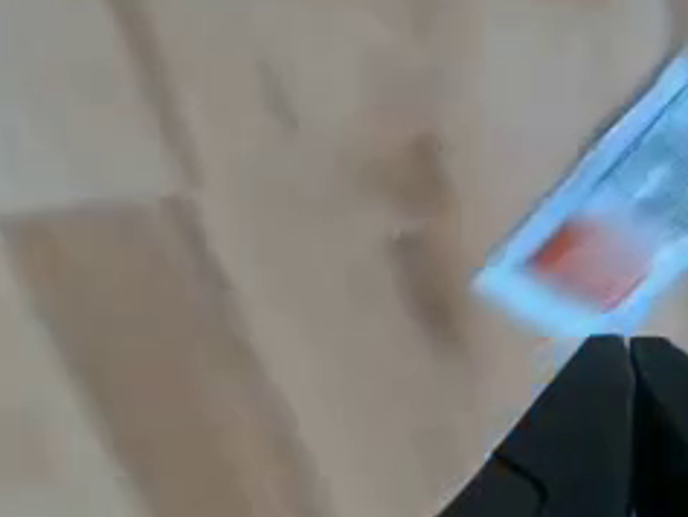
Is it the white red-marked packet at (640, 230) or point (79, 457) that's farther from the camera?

point (79, 457)

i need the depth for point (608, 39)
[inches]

6.2 inches

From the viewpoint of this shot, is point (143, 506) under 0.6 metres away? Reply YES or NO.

YES

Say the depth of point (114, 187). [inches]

7.4 inches

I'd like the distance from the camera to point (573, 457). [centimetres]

7.3 centimetres

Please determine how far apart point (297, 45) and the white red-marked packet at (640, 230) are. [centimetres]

7.3 centimetres

